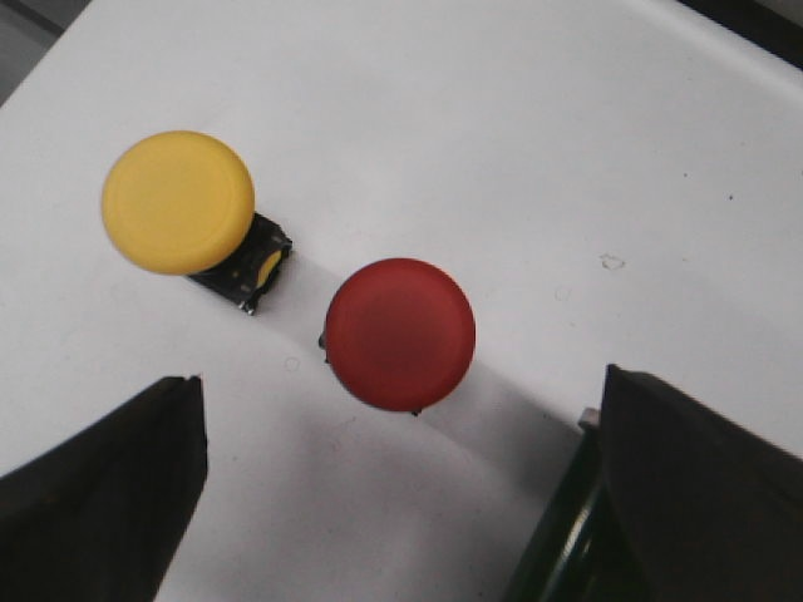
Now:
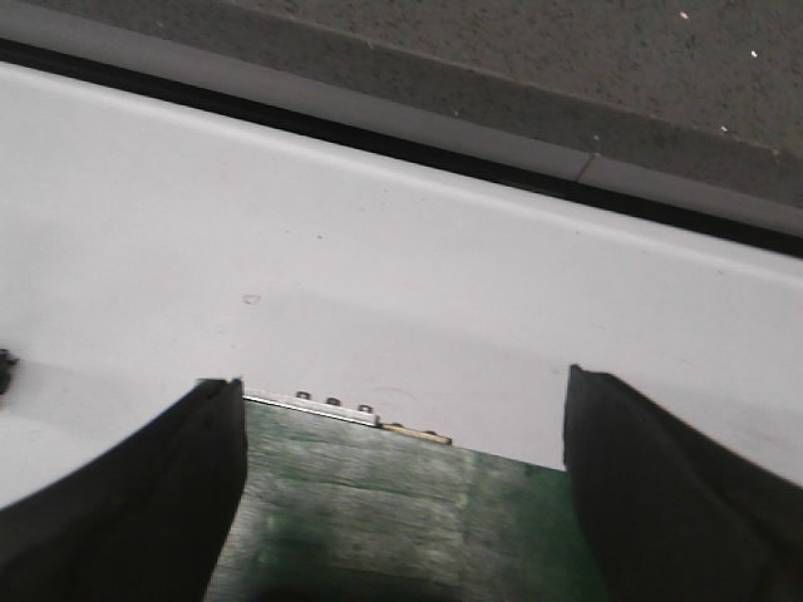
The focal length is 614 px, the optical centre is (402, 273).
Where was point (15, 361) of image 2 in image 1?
[291, 252]
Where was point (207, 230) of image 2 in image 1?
[573, 141]
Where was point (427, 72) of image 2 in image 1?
out of view
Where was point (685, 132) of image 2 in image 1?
out of view
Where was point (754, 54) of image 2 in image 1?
out of view
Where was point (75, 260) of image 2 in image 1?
[393, 135]
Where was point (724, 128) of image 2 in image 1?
out of view
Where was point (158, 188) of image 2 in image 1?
[519, 60]
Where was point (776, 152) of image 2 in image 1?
out of view
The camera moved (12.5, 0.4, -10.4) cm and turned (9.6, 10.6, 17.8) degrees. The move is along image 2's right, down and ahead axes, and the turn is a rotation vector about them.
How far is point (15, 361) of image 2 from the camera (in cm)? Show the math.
Match in image 1: (291, 252)
Lens distortion: small
With the camera's turn undone = (291, 252) rotated by (-9.6, -10.6, -17.8) degrees = (183, 412)
Shift in x = 183 - 15 = 168 px
Pixels from centre = 183 - 402 = -219 px
Depth = (focal length * move right - pixels from centre * move ahead) / shift = (614 * 12.5 - (-219) * (-10.4)) / 168 = (7675 - 2277.6) / 168 = 5397.4 / 168 = 32.1 cm
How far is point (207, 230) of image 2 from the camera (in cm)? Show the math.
Match in image 1: (573, 141)
Lens distortion: small
With the camera's turn undone = (573, 141) rotated by (-9.6, -10.6, -17.8) degrees = (424, 221)
Shift in x = 424 - 207 = 217 px
Pixels from centre = 424 - 402 = 22 px
Depth = (focal length * move right - pixels from centre * move ahead) / shift = (614 * 12.5 - 22 * (-10.4)) / 217 = (7675 - (-228.8)) / 217 = 7903.8 / 217 = 36.4 cm
